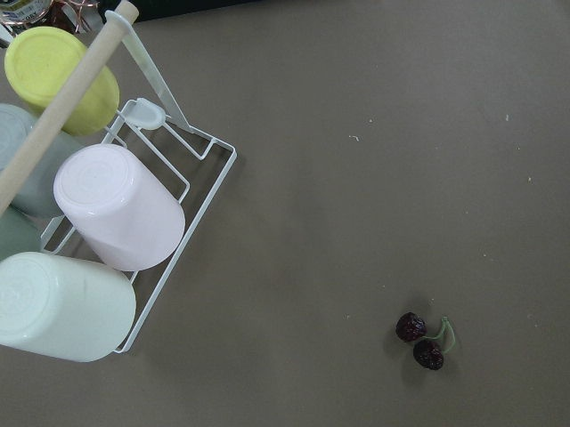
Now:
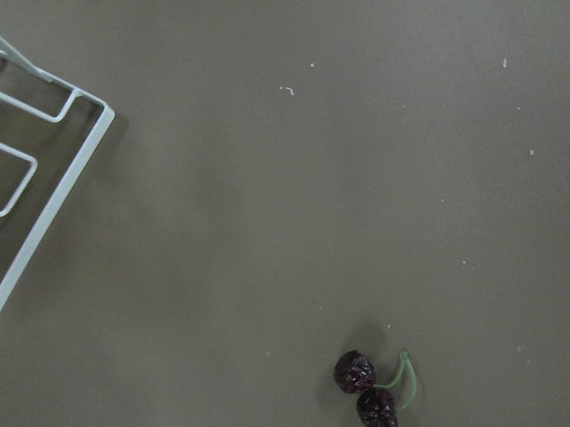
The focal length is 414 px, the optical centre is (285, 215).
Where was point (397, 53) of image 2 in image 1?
[430, 112]
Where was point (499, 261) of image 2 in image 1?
[510, 254]
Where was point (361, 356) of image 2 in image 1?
[415, 315]
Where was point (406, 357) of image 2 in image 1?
[446, 320]
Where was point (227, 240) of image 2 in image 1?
[316, 239]
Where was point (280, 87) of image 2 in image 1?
[349, 136]
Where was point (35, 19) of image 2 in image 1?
[183, 92]
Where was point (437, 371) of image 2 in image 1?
[469, 332]
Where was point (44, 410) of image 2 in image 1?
[192, 355]
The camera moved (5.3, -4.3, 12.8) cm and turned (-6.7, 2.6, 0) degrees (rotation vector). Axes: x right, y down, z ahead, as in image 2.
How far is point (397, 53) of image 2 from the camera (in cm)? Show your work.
In image 1: (430, 112)
Lens distortion: small
Without the rotation = (430, 112) rotated by (6.7, -2.6, 0) degrees = (414, 61)
Shift in x = 414 - 397 = 17 px
Pixels from centre = 414 - 285 = 129 px
Depth = (focal length · move right - pixels from centre · move ahead) / shift = (414 · 5.3 - 129 · 12.8) / 17 = (2194.2 - 1651.2) / 17 = 543 / 17 = 31.9 cm
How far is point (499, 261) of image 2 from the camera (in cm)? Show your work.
In image 1: (510, 254)
Lens distortion: small
Without the rotation = (510, 254) rotated by (6.7, -2.6, 0) degrees = (485, 205)
Shift in y = 205 - 261 = -56 px
Pixels from centre = 205 - 215 = -10 px
Depth = (focal length · move down - pixels from centre · move ahead) / shift = (414 · (-4.3) - (-10) · 12.8) / (-56) = (-1780.2 - (-128)) / (-56) = -1652.2 / (-56) = 29.5 cm
